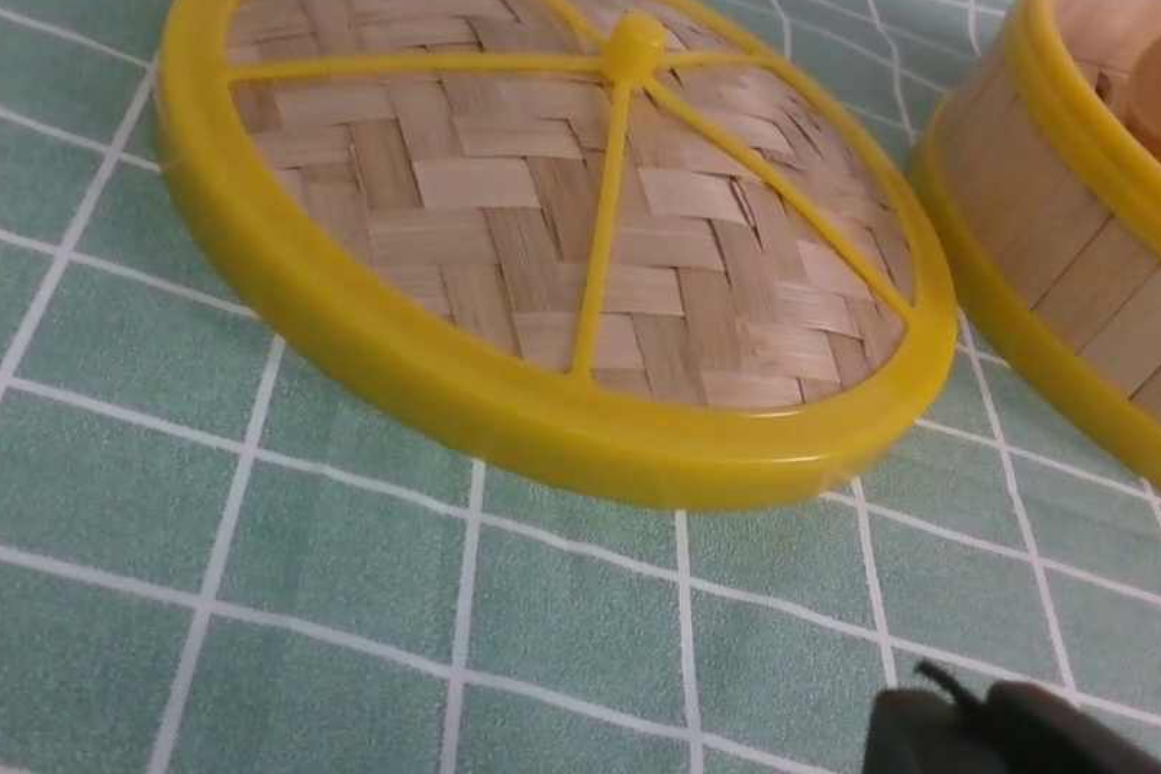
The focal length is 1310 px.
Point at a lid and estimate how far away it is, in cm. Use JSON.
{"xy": [557, 193], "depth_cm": 29.6}
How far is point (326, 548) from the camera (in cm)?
24.3
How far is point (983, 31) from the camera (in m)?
0.531
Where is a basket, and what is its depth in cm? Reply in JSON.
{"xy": [1128, 308], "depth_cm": 34.4}
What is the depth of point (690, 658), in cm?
25.7
